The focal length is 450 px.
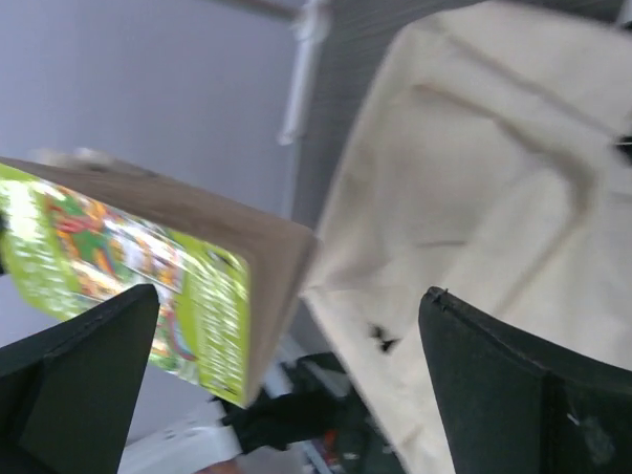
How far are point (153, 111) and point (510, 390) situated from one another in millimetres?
718

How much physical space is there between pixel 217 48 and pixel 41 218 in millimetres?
532

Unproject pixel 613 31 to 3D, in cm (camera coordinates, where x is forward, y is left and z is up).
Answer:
(27.3, -17.5, 12.1)

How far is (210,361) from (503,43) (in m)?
0.296

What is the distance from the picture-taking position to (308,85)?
746 millimetres

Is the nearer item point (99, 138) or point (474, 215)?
point (474, 215)

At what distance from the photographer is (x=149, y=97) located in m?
0.694

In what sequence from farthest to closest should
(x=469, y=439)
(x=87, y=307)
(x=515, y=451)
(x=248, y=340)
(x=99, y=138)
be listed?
(x=99, y=138) → (x=87, y=307) → (x=248, y=340) → (x=469, y=439) → (x=515, y=451)

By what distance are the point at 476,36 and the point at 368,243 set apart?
0.661 ft

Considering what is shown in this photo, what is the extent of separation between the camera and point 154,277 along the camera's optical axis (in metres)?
0.263

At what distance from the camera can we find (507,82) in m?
0.316

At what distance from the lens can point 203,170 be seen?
0.764m

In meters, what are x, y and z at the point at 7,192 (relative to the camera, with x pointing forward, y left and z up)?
(0.275, 0.195, 0.028)

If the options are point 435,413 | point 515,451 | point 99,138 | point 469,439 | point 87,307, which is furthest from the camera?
point 99,138

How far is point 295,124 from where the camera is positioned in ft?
2.543

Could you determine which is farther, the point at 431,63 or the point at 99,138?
the point at 99,138

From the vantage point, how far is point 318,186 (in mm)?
711

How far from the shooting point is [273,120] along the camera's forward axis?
2.606ft

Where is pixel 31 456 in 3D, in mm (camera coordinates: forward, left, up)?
(75, 49, -38)

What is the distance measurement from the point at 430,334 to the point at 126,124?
0.675 metres

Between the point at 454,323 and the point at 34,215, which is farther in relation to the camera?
the point at 34,215

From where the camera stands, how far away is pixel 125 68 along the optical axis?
66.8cm

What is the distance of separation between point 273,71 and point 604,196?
2.058 ft
